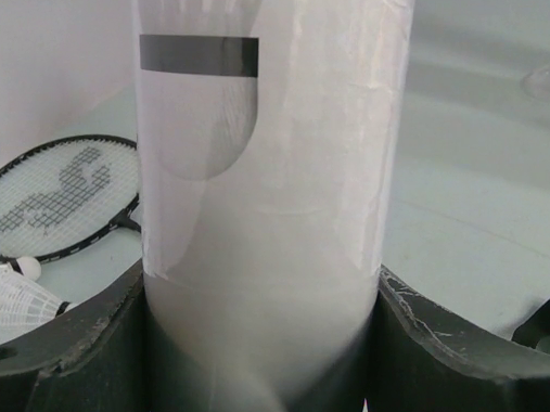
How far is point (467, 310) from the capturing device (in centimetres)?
32.0

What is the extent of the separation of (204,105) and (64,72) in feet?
2.128

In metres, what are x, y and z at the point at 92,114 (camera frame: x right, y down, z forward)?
(-0.257, -0.129, 0.655)

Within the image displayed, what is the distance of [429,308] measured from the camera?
0.099 meters

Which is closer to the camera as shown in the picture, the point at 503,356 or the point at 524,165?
the point at 503,356

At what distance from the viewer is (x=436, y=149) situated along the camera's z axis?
0.446 meters

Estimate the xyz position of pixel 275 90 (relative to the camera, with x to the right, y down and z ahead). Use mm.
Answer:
(0, -19, 77)

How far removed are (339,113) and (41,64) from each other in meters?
0.648

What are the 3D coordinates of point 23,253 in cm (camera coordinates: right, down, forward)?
(-24.9, 4.7, 45.8)

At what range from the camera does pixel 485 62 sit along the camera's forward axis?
1.759 ft

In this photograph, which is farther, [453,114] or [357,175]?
[453,114]

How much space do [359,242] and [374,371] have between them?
0.124ft

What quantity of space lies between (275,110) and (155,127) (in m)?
0.023

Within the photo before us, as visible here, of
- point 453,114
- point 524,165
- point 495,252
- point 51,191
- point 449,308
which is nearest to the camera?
point 449,308

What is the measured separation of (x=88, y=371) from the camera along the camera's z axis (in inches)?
2.82

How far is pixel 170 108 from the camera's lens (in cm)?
8.2

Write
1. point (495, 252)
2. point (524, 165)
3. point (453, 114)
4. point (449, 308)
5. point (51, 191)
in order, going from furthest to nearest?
point (51, 191) → point (453, 114) → point (524, 165) → point (495, 252) → point (449, 308)

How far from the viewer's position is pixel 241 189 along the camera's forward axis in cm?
8.2

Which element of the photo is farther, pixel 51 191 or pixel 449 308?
pixel 51 191

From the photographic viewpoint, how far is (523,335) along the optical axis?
11.29 inches

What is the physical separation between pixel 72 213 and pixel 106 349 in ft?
1.481

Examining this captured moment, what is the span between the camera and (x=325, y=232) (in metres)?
0.087

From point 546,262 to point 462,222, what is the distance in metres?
0.067
